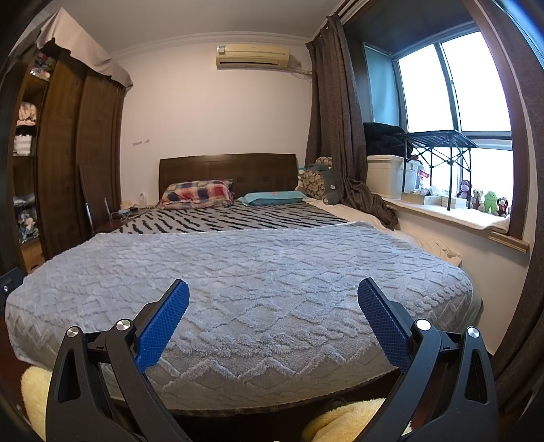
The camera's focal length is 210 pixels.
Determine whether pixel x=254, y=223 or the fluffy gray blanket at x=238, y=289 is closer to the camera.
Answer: The fluffy gray blanket at x=238, y=289 is in front.
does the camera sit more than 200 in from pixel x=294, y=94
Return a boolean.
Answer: False
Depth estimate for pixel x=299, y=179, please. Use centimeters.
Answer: 213.2 cm or so.
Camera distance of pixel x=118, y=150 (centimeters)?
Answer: 176.9 cm or so.
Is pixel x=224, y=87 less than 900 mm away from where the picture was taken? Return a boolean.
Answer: False
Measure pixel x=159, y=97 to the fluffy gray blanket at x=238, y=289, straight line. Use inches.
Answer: Estimated: 91.8 in.
